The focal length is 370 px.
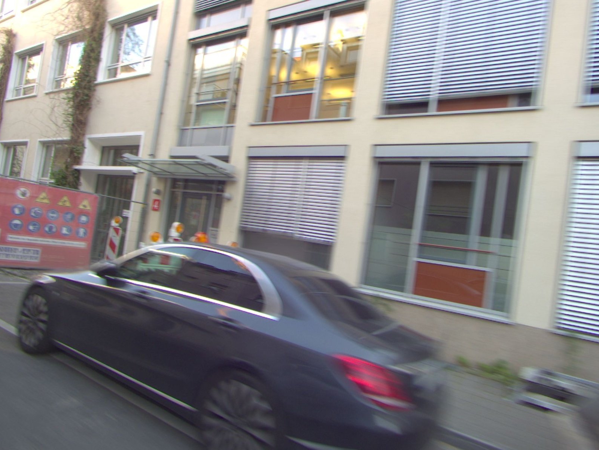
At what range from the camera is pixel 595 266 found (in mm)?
5134

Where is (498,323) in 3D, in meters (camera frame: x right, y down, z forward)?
(3.03, 1.44, 5.56)

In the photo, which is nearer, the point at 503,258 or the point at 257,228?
the point at 503,258

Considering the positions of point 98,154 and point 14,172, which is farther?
point 14,172

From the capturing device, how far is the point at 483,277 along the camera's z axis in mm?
5960

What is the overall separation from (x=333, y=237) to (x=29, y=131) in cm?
1441

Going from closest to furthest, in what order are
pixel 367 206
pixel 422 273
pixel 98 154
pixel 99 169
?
pixel 422 273, pixel 367 206, pixel 99 169, pixel 98 154

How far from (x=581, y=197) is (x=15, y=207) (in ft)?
34.4

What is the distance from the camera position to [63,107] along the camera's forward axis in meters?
13.8

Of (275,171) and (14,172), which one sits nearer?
(275,171)

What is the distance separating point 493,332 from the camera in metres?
5.60

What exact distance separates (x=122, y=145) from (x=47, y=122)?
187 inches

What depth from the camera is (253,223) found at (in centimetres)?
836

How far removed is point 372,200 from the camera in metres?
7.09

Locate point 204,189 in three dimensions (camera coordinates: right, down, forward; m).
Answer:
(-2.95, -1.06, 11.57)

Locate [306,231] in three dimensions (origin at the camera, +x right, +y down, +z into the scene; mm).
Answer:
(154, 142, 7662)

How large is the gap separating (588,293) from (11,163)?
20.3 m

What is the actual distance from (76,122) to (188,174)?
552 cm

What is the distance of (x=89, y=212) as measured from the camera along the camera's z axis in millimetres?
8832

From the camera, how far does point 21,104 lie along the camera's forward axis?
15.7m

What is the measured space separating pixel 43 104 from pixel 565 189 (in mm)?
17200

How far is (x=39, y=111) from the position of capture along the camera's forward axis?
14.8 metres

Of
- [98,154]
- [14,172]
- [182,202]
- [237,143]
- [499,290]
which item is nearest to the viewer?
[499,290]
